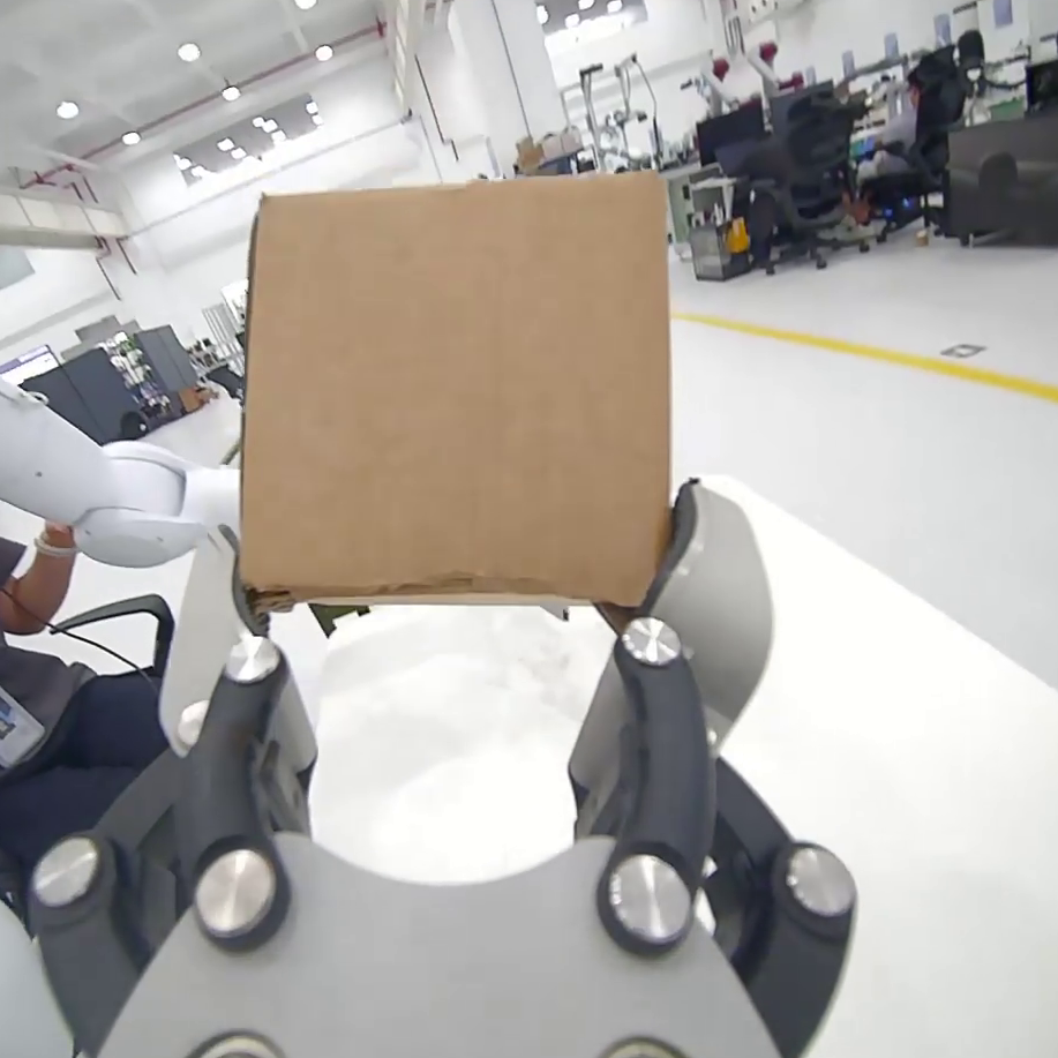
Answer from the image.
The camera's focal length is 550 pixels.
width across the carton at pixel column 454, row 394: 7.9 centimeters
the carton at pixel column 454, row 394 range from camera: 10.2 centimeters
